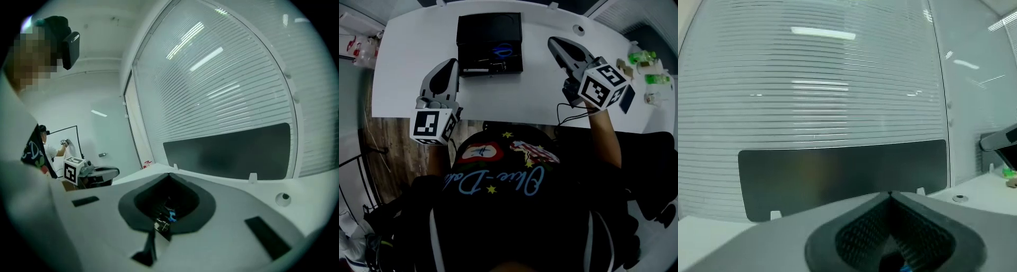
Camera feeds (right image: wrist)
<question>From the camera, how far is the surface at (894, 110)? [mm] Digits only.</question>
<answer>584</answer>
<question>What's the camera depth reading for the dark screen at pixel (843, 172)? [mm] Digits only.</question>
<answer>504</answer>
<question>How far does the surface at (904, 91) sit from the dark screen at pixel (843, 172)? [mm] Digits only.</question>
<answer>420</answer>
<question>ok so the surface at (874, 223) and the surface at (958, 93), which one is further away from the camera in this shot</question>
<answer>surface at (958, 93)</answer>
